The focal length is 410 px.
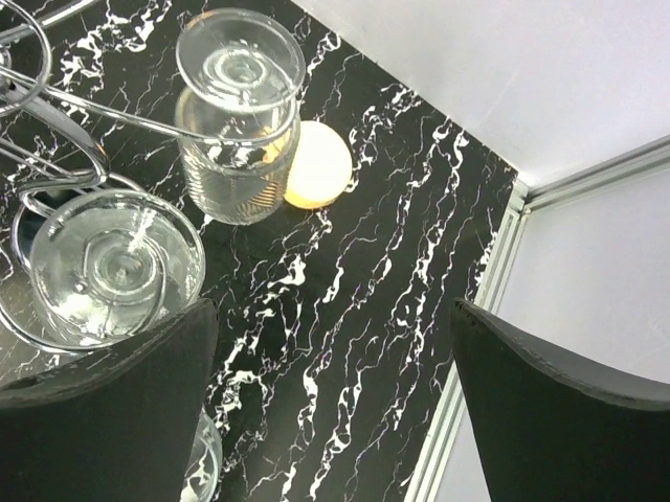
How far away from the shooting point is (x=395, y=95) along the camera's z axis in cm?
63.7

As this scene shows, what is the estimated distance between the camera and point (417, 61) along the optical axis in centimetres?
60.2

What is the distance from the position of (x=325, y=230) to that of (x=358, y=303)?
10.7 centimetres

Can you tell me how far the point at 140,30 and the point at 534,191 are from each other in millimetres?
651

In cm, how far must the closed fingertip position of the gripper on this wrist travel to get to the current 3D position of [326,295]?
38.6

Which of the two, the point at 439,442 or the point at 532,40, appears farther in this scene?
the point at 439,442

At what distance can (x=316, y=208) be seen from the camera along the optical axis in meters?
0.551

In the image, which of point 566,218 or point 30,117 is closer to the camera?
point 30,117

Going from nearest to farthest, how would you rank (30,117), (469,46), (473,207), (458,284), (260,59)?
(260,59)
(30,117)
(469,46)
(458,284)
(473,207)

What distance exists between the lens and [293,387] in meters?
0.495

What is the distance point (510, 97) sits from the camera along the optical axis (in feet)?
1.928

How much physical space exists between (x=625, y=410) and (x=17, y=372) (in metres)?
0.505

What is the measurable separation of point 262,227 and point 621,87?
0.480 meters

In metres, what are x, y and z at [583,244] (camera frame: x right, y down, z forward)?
(0.351, -0.016, 0.584)

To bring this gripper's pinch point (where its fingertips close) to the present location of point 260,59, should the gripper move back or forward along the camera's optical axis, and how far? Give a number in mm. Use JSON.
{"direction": "forward", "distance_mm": 38}

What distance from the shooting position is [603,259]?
0.539 meters

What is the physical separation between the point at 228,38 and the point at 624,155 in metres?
0.606

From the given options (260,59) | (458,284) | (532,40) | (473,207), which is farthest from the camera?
(473,207)

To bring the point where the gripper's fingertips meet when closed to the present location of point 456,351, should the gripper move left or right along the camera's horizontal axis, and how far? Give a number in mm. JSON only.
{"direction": "right", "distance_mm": 42}

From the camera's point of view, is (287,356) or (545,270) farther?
(545,270)

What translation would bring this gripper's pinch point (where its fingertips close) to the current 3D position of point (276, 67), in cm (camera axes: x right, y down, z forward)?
(-2.7, -10.6, 3.9)

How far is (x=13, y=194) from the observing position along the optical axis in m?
0.428

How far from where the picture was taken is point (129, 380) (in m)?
0.085

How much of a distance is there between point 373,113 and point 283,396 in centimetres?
42.0

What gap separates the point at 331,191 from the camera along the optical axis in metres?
0.521

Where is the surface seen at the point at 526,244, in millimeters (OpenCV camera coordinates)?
(316, -19, 691)

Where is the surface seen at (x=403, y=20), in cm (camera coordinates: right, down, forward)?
(8.8, -32.0, 55.3)
